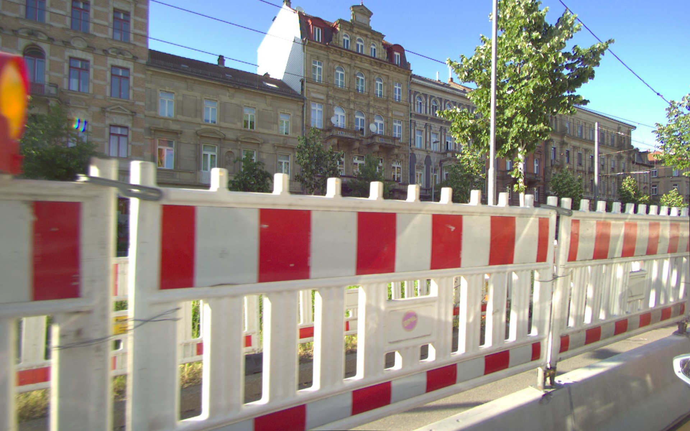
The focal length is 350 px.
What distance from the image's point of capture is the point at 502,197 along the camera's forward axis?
44.7 meters

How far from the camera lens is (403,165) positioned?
36.8 meters

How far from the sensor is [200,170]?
2690 cm

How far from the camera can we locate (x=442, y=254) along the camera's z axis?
1.70 metres

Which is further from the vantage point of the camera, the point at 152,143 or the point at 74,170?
the point at 152,143

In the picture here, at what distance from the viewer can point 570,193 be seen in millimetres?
24615

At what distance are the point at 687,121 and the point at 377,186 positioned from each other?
1870cm

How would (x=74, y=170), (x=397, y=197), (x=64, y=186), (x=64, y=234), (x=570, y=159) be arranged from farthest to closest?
(x=570, y=159) → (x=397, y=197) → (x=64, y=186) → (x=74, y=170) → (x=64, y=234)

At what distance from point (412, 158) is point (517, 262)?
3635 cm

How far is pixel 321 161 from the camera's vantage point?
50.4 feet

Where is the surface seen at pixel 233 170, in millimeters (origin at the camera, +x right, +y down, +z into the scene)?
(-9030, -3605, 27978)

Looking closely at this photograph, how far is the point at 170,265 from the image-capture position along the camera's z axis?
3101 millimetres

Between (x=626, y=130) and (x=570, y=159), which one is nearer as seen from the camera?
(x=570, y=159)

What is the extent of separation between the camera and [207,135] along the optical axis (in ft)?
88.5

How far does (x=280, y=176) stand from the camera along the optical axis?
97.9ft

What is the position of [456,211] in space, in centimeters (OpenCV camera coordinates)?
(1259, -76, 4076)

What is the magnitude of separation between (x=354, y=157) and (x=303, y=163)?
20.0 m

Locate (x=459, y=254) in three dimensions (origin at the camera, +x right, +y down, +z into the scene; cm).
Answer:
(55, 17, 175)

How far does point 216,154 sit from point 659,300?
28.0 m

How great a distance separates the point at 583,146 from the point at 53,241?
64029 millimetres

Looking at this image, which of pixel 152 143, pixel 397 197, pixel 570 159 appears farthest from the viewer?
pixel 570 159

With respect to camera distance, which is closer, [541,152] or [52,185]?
[52,185]

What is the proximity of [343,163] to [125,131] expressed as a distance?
1746 cm
